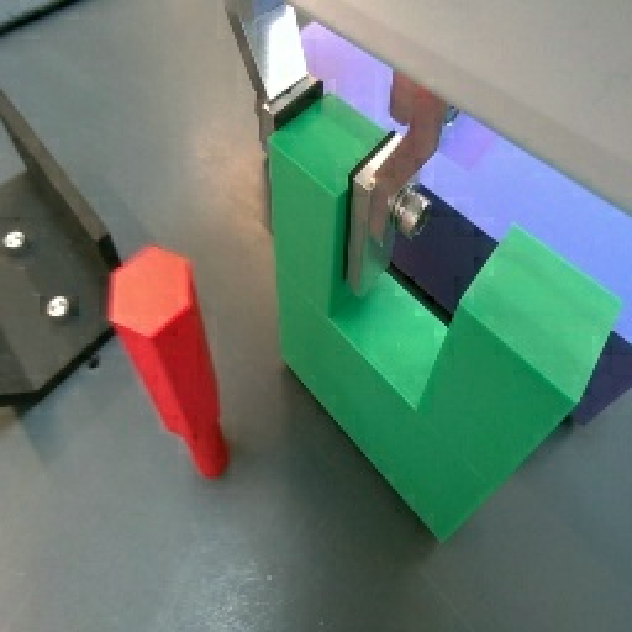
[request] How far does pixel <514, 319> lie from the point of view of this shot?
Options: 20.4 cm | 9.7 cm
[reply] 9.7 cm
[request] i need the depth for pixel <378, 216>
Options: 11.7 cm | 25.6 cm
[reply] 11.7 cm
[request] Along the camera's depth axis, how much farther is pixel <124, 573> than pixel <544, 151>?
Options: 9.5 cm | 17.4 cm
[reply] 9.5 cm
[request] Guess how far pixel <191, 415> is from the lens.
Options: 8.0 cm | 20.2 cm | 12.7 cm
[reply] 12.7 cm
